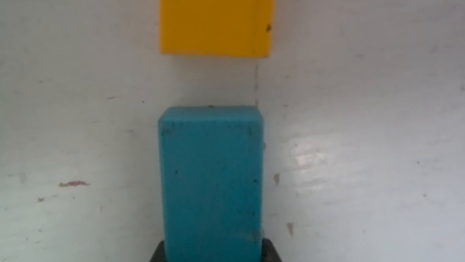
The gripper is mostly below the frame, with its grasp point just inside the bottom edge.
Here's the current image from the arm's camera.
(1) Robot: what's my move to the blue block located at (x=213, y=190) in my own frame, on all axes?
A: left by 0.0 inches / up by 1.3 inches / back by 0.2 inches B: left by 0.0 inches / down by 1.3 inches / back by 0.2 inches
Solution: A
